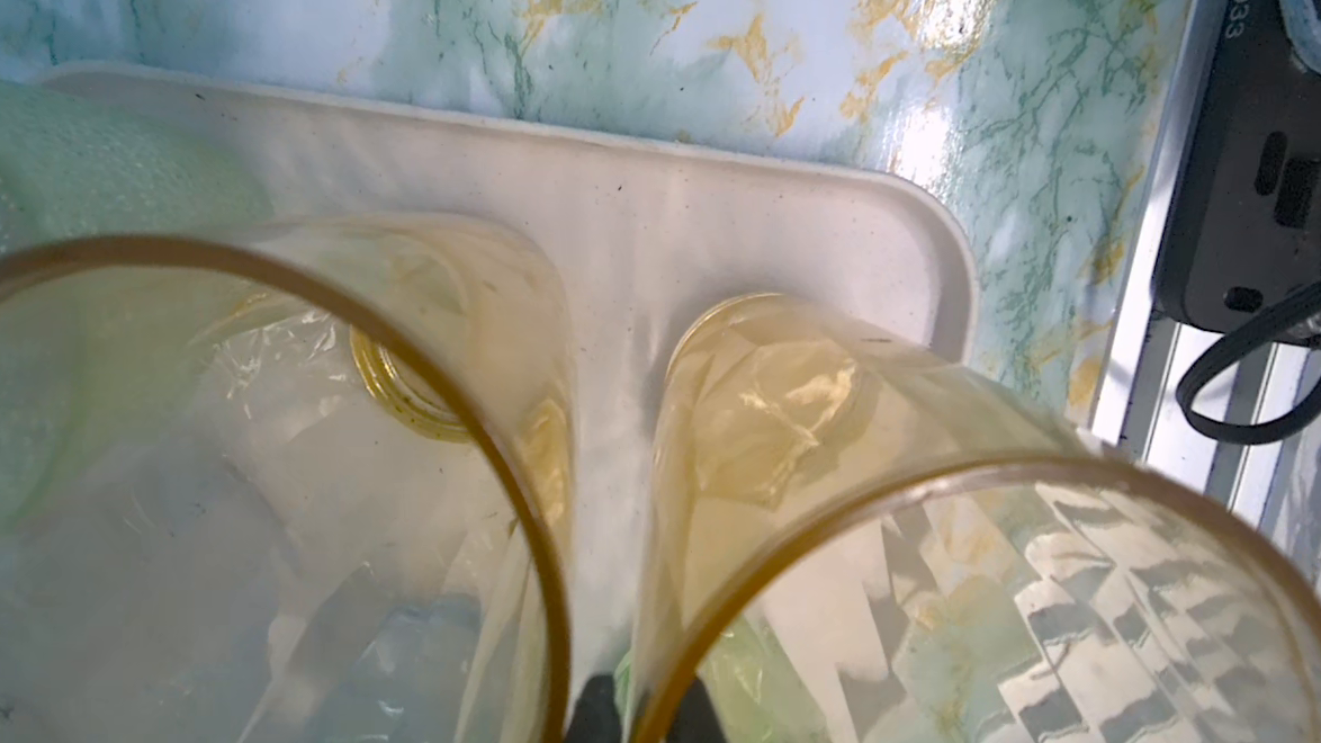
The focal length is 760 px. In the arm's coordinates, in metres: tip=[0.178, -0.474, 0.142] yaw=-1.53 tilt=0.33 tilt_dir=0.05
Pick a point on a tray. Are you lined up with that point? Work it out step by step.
Tray: pixel (670, 227)
Spot straight below the gripper: (630, 407)
Error right in the picture ≈ 0.012 m
Error up in the picture ≈ 0.049 m
Picture right, in the arm's axes = (cos(yaw), sin(yaw)) = (cos(-1.53), sin(-1.53)) = (0.041, -0.999)
Picture up, in the arm's axes = (-sin(yaw), cos(yaw)) = (0.999, 0.041)
Move = error right × picture right + error up × picture up = 0.012 × (0.041, -0.999) + 0.049 × (0.999, 0.041) = (0.049, -0.010) m
New position = tip + move = (0.178, -0.474) + (0.049, -0.010) = (0.227, -0.484) m
Length of the move = √(0.049² + (-0.010)²) = 0.050 m
Lined up (within 0.02 m)? 0.050 ≥ 0.02, so no
